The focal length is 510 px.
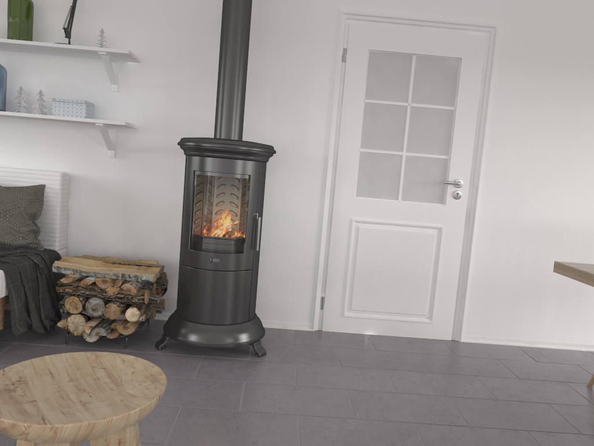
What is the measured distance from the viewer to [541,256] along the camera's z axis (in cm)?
343

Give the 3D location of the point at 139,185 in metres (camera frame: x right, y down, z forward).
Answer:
(-1.02, -0.24, 3.32)

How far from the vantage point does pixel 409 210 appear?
133 inches

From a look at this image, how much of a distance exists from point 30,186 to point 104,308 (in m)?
0.97

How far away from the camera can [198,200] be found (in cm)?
277

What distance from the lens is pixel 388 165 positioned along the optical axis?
11.1ft

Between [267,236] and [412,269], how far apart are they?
985 millimetres

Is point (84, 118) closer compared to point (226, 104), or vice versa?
point (226, 104)

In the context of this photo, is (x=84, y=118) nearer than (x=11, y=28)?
Yes

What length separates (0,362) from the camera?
2520 millimetres

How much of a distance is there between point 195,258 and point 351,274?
1119 millimetres

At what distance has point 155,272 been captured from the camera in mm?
2848

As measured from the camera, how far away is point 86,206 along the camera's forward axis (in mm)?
3325

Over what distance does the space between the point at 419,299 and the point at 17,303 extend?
7.85ft

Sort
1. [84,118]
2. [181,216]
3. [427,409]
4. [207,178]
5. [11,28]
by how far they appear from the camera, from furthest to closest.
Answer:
[11,28] → [181,216] → [84,118] → [207,178] → [427,409]

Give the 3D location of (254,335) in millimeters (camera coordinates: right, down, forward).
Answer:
(-238, 638, 2907)

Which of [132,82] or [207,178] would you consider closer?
[207,178]

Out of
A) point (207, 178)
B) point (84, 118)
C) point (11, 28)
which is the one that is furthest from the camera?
point (11, 28)

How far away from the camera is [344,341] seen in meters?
3.26

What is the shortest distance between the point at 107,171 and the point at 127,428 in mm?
2333

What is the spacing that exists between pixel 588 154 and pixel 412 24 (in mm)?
1436

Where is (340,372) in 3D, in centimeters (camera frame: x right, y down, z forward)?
(23, 80, 275)

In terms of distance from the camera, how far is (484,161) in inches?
132
